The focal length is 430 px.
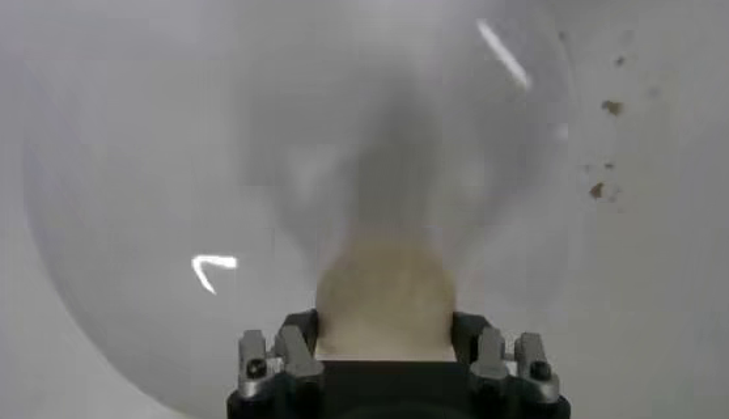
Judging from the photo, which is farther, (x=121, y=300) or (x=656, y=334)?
(x=656, y=334)

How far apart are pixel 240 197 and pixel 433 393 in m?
0.16

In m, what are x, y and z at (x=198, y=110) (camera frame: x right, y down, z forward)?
(-0.094, -0.056, 0.244)

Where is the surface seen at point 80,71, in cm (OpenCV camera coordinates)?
(-14.9, -7.2, 22.4)

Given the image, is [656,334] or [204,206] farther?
[656,334]

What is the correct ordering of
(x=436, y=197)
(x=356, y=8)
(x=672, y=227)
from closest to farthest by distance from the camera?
1. (x=356, y=8)
2. (x=436, y=197)
3. (x=672, y=227)

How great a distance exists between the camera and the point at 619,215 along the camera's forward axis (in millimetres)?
289

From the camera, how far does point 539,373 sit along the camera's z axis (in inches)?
5.85

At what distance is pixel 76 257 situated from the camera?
0.24 m

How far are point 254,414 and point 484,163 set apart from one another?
197mm

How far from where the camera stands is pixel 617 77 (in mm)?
279

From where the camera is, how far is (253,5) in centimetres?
23.9

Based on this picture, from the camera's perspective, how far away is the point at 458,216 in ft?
0.89

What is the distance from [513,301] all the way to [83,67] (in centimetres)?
28.8

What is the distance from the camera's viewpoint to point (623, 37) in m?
0.28

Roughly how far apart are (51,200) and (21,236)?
0.04 m

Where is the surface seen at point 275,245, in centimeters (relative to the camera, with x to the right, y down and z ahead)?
(-5.4, 2.2, 25.9)

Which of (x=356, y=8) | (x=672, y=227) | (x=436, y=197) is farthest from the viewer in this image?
(x=672, y=227)

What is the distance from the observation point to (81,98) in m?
0.23

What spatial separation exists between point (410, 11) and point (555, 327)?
225mm

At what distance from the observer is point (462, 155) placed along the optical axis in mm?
266

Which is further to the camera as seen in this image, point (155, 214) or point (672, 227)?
point (672, 227)

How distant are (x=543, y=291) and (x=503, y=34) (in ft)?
0.54
